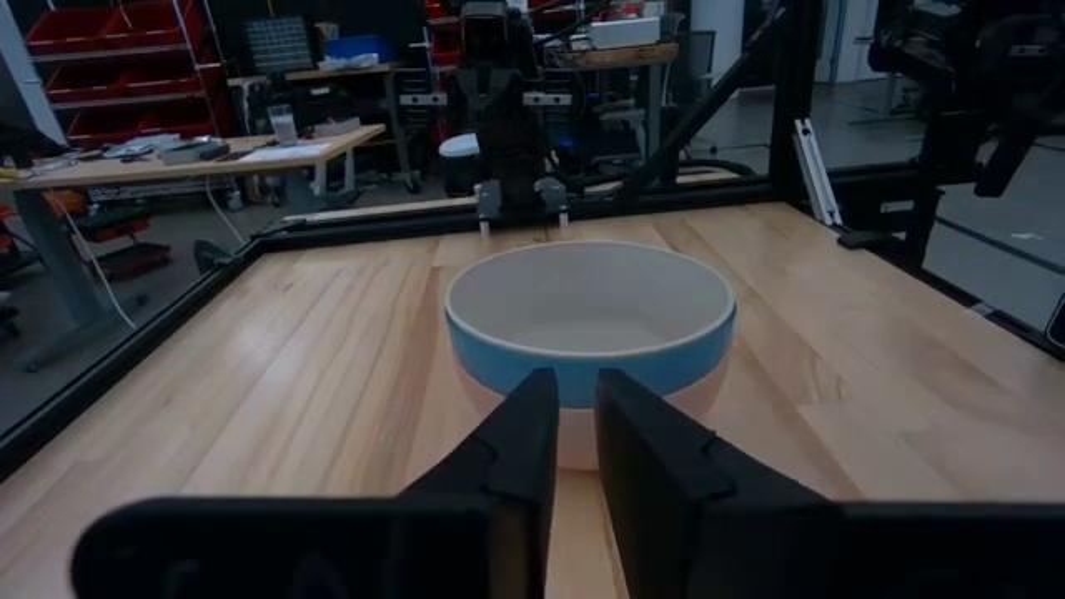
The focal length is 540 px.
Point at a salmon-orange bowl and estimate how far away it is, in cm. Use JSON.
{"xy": [574, 308], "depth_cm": 39.8}
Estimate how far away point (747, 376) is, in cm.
38.0
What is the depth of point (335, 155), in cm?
201.6
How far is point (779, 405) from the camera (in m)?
0.349
